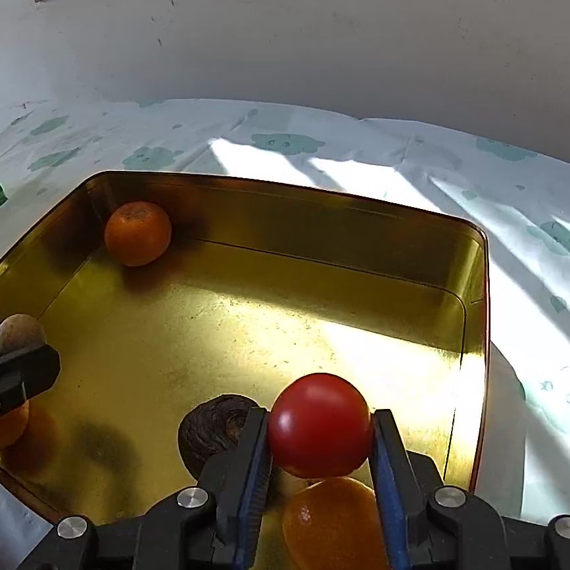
Comparing the red tomato at (319, 430) with the dark wrinkled fruit at (210, 430), the nearer to the camera is the red tomato.
To fit around the red tomato at (319, 430), the fingers should spread one inch.
